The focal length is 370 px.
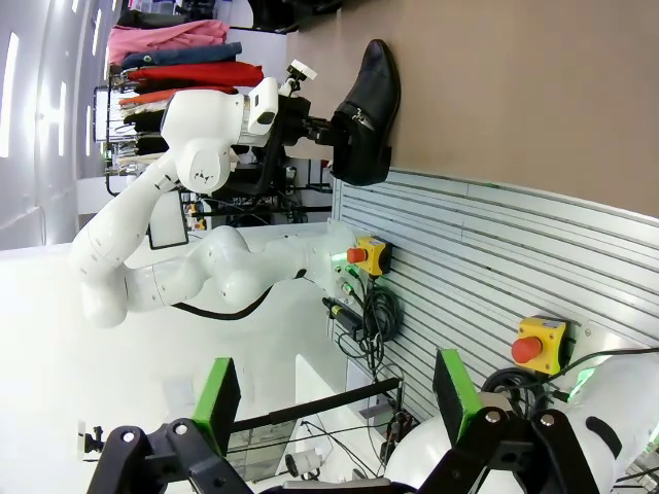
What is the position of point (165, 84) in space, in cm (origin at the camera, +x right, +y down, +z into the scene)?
(-90.7, -93.2, 179.2)

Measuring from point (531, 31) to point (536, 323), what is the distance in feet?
1.398

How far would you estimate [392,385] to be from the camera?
724mm

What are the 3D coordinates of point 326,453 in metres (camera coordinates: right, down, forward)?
(-0.009, 0.658, 1.119)

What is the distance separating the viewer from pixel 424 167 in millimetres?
592

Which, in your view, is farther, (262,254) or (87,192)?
(87,192)

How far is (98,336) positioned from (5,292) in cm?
38.2

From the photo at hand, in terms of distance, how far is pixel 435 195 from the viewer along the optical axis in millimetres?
764

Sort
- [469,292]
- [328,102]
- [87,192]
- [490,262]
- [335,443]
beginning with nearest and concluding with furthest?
[490,262], [469,292], [328,102], [335,443], [87,192]

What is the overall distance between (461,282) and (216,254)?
54.2 cm

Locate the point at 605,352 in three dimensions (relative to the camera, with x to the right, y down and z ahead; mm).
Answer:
(404, 144, 430)

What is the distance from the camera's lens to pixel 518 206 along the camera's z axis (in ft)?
1.915

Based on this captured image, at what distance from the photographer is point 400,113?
2.055ft

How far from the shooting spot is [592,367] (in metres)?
0.445

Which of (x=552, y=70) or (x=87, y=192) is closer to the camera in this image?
(x=552, y=70)

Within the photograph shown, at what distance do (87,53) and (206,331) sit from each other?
5.067m

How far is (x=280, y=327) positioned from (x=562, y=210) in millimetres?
1305

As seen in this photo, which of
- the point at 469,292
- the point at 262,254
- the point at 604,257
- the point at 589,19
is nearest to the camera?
the point at 589,19

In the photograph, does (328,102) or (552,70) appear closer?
(552,70)

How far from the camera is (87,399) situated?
1.119m

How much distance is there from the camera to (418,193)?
0.809 meters

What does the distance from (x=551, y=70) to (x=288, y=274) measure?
0.755 metres

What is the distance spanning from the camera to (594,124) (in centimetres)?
32.7
